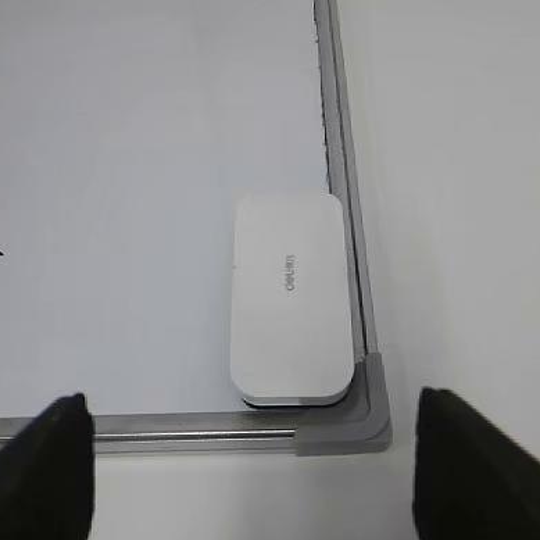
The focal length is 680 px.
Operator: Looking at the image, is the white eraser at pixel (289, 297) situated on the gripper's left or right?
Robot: right
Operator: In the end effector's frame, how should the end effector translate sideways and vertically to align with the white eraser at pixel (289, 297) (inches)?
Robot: 0.9 to the right / 2.9 down
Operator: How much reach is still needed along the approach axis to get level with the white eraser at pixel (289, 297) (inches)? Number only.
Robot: 8.7
